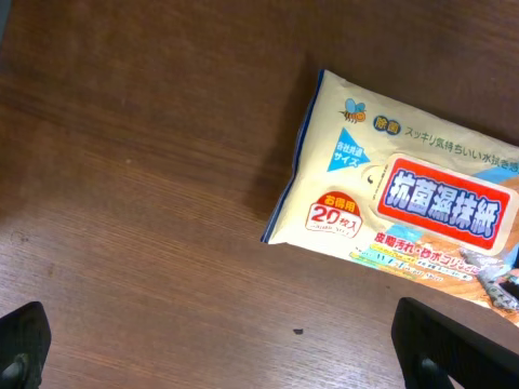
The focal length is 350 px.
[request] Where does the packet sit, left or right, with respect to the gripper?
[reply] right
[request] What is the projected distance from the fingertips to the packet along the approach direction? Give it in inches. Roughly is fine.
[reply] 6
